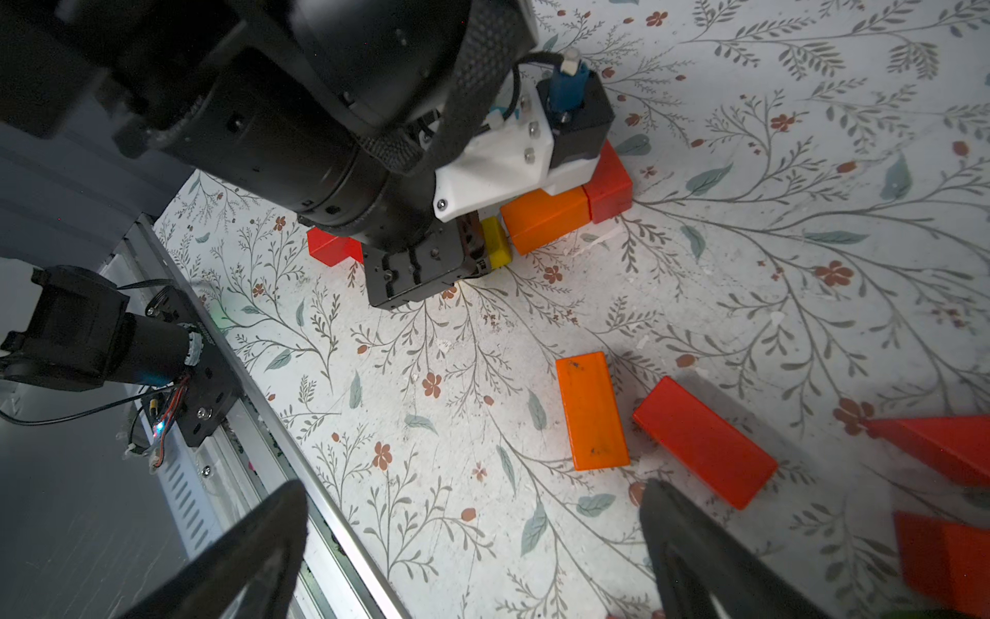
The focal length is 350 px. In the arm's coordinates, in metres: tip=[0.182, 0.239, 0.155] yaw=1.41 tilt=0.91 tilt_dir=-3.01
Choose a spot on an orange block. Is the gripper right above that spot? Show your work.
Orange block: at (599, 450)
Spot straight below the gripper: (560, 478)
Offset right in the image ≈ 0.027 m
Offset up in the image ≈ 0.015 m
Image right, in the arm's axes = (cos(yaw), sin(yaw)) = (cos(1.41), sin(1.41)) = (0.160, 0.987)
Image up, in the arm's axes = (-sin(yaw), cos(yaw)) = (-0.987, 0.160)
Move = offset right × image right + offset up × image up = 0.027 × (0.160, 0.987) + 0.015 × (-0.987, 0.160) = (-0.010, 0.029) m
New position = tip + move = (0.182, 0.239) + (-0.010, 0.029) = (0.172, 0.268) m
Distance to move = √((-0.010)² + 0.029²) = 0.031 m
Lined up (within 0.02 m)? 0.031 ≥ 0.02, so no
